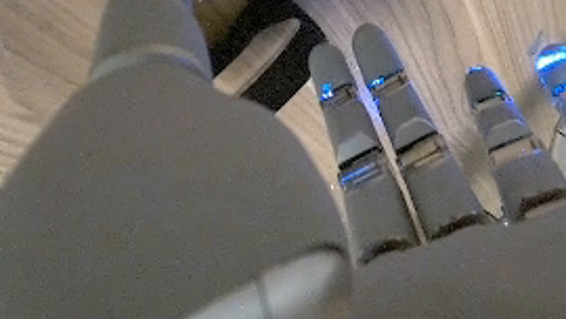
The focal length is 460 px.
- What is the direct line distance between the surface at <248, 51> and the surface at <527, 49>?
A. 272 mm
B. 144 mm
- A. 272 mm
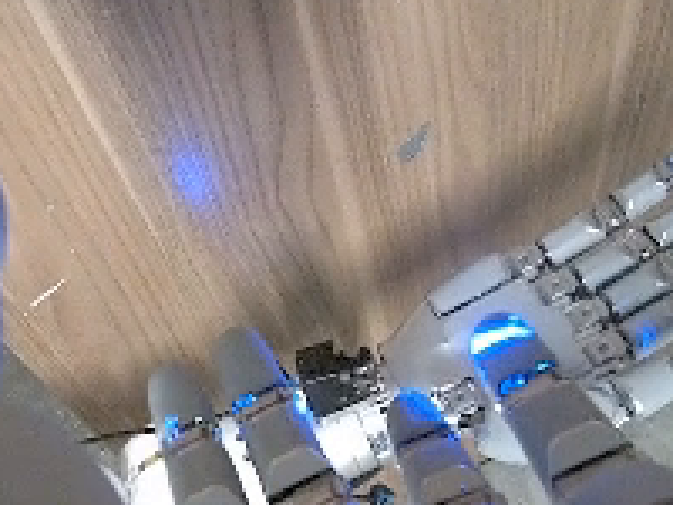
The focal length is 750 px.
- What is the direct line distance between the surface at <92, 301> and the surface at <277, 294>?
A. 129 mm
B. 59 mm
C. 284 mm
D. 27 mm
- A. 129 mm
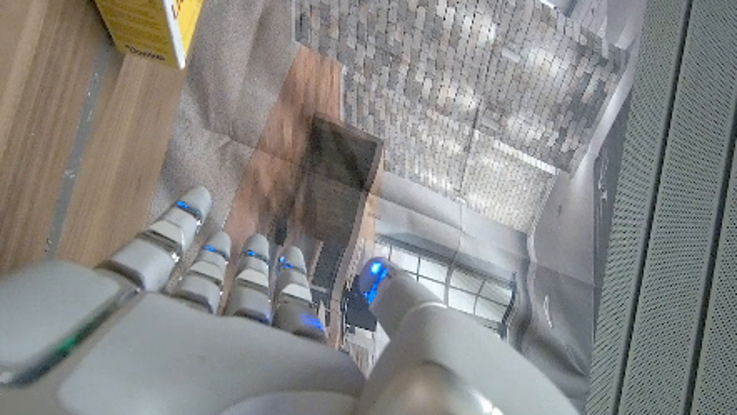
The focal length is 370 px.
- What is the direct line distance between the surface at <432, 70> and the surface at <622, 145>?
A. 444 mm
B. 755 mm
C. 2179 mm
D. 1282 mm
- A. 444 mm
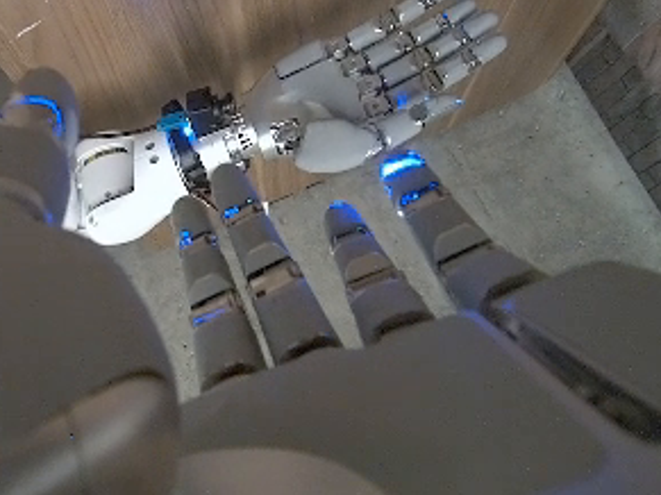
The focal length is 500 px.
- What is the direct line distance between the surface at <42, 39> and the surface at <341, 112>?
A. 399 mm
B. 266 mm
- B. 266 mm
